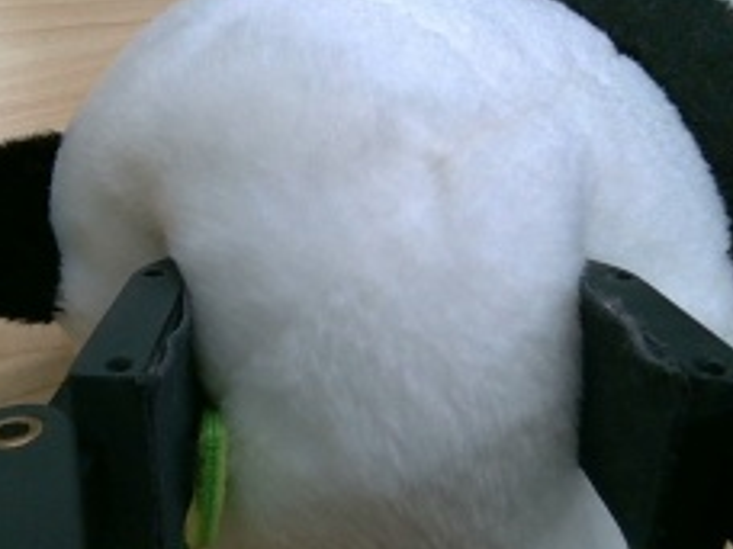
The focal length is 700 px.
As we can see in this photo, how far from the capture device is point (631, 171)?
10.2cm

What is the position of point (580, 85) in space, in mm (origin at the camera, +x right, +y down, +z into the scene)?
(30, -27, 102)

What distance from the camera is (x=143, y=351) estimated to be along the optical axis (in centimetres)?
7.5

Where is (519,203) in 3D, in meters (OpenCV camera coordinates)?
(0.018, -0.008, 0.086)

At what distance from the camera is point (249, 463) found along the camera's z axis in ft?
0.287

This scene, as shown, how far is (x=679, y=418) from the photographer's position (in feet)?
0.226

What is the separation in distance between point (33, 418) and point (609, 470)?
6.3cm

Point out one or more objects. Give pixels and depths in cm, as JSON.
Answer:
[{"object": "plush panda", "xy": [432, 316], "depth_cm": 8.0}]

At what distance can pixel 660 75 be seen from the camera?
12.1 centimetres

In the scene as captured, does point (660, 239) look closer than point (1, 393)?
Yes

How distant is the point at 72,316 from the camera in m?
0.121

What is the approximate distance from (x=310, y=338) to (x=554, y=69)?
5.2 centimetres

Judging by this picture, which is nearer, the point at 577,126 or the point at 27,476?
the point at 27,476

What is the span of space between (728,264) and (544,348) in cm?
5.1

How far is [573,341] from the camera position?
0.289 ft

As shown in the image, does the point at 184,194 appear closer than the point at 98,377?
No

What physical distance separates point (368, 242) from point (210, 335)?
25 mm

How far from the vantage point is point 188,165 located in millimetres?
91
